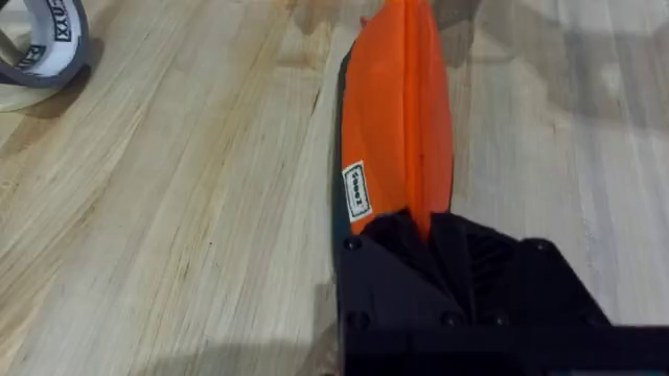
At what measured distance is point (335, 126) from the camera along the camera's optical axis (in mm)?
323

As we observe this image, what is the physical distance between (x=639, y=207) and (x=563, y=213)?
65 millimetres

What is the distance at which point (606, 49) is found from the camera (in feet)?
1.260

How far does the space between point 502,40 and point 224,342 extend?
371 millimetres

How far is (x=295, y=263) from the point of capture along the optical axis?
0.880 feet

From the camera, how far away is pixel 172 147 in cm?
30.5

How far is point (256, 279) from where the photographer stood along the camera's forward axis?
26.2 centimetres

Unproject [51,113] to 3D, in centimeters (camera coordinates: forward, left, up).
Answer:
(31.4, 23.1, 6.5)

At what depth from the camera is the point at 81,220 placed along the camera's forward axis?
0.274 metres

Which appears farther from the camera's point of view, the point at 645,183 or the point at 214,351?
the point at 645,183

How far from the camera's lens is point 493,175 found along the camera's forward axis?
0.310m

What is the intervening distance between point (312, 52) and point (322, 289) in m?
0.222

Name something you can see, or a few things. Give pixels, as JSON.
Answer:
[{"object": "bag", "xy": [397, 115]}]

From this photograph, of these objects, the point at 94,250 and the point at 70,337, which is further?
the point at 94,250

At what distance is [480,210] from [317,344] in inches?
6.22

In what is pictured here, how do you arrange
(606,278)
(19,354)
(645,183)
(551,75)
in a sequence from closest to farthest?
(19,354) → (606,278) → (645,183) → (551,75)

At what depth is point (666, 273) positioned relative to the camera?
280mm

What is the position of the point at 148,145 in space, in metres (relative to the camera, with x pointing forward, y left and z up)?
(0.305, 0.146, 0.037)
